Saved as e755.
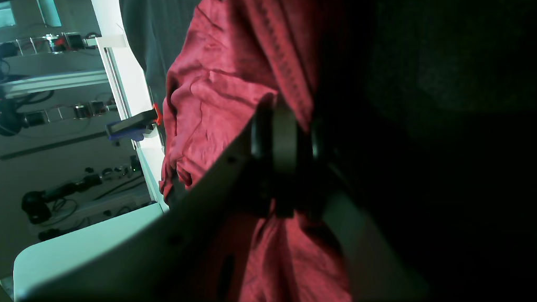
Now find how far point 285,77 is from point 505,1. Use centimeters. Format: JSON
{"result_cm": 6.0}
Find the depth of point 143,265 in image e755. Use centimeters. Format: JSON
{"result_cm": 5.5}
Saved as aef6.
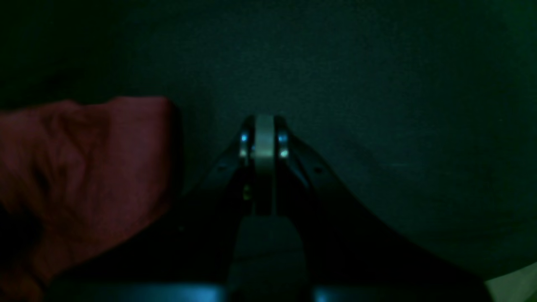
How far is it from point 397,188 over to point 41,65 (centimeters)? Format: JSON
{"result_cm": 32.4}
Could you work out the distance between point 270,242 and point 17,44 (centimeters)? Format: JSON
{"result_cm": 27.7}
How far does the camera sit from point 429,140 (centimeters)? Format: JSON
{"result_cm": 19.5}
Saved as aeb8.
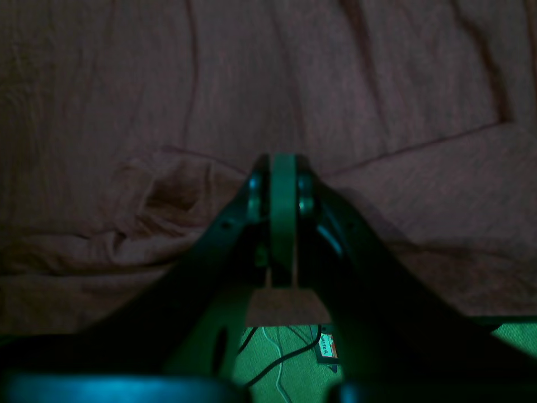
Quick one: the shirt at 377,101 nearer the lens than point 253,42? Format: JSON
{"result": true}
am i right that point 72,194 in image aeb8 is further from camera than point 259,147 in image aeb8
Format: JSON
{"result": true}
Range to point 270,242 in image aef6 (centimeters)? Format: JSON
{"result_cm": 20.3}
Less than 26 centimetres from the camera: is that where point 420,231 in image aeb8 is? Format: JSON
{"result": true}
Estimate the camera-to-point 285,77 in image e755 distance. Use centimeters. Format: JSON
{"result_cm": 9.4}
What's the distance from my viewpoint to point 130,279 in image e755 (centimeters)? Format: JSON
{"result_cm": 5.3}
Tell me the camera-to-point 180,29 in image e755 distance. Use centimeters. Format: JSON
{"result_cm": 26.7}
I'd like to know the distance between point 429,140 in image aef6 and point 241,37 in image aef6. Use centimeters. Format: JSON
{"result_cm": 18.2}
